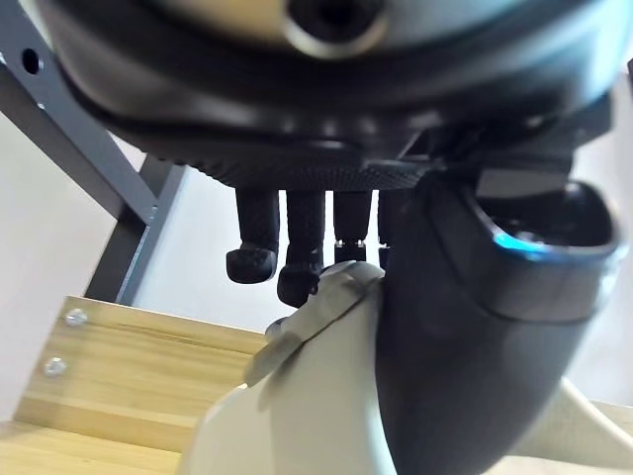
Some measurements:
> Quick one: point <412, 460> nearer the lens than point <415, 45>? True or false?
False.
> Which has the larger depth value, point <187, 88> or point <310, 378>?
I'd go with point <310, 378>.
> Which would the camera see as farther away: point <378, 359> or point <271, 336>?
point <271, 336>
